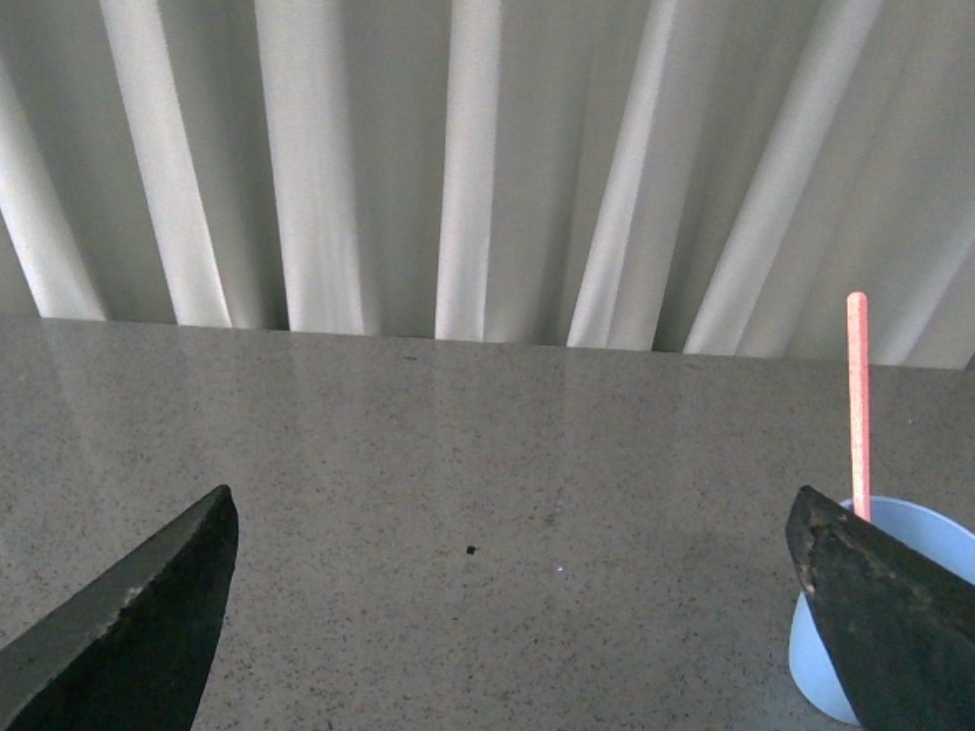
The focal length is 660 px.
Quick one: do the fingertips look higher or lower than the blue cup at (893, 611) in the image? higher
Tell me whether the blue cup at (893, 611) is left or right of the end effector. right
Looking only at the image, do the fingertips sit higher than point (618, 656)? yes
